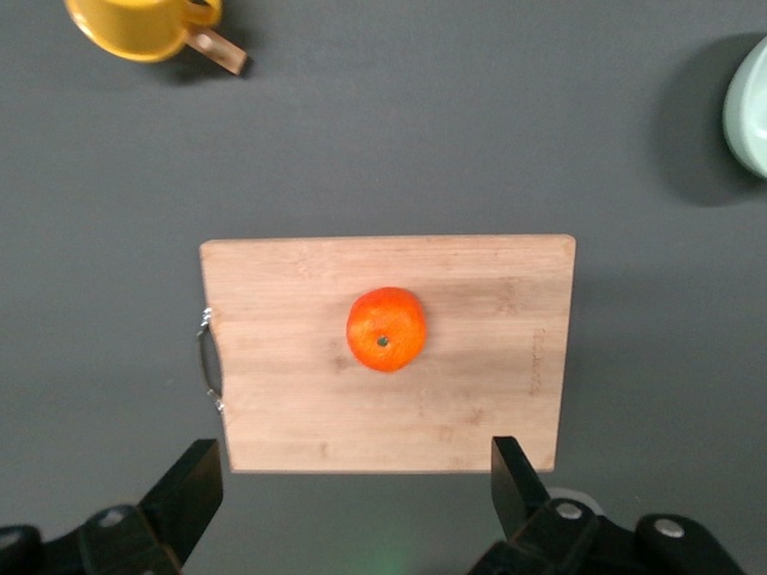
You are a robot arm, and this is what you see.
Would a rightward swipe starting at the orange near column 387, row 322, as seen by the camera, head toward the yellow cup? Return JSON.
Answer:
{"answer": "no"}
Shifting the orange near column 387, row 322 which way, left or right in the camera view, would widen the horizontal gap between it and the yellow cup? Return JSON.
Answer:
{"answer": "right"}
